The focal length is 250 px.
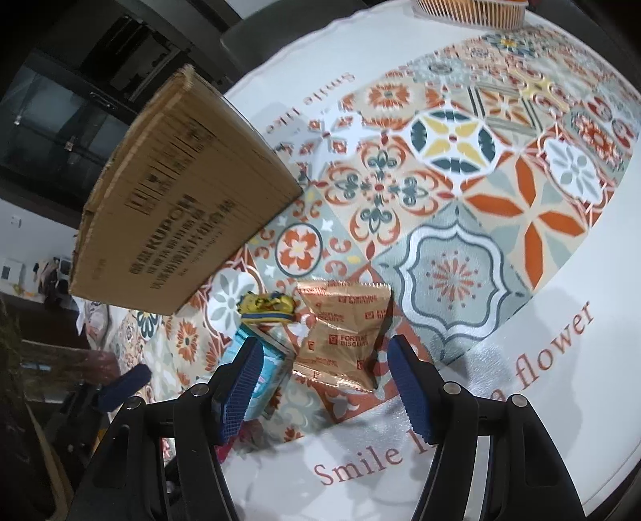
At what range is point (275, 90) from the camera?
1.014 ft

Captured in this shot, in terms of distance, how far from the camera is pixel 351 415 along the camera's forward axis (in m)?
0.171

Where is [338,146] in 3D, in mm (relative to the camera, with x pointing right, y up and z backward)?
(14, 133, -229)

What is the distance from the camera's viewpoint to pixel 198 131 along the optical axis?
0.124 m

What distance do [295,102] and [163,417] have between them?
1.177 feet

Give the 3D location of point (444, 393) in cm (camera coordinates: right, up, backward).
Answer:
(4.3, -4.1, -7.3)

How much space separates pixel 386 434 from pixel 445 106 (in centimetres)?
30.8

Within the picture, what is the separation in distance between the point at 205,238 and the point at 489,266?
238 millimetres

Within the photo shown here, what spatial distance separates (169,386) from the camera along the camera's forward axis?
0.875 feet

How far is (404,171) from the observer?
0.634 feet

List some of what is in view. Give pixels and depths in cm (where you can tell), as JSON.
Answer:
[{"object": "tissue pack", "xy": [267, 371]}, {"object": "tan biscuit packet", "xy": [344, 337], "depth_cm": 15.9}]

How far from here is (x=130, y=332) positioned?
1.116ft

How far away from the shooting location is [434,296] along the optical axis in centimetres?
16.7

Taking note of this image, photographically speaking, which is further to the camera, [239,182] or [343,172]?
[343,172]

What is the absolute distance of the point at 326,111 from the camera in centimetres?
24.9

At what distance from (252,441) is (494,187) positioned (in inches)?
12.72

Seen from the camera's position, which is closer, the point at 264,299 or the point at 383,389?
the point at 383,389

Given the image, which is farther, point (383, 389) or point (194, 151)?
point (383, 389)
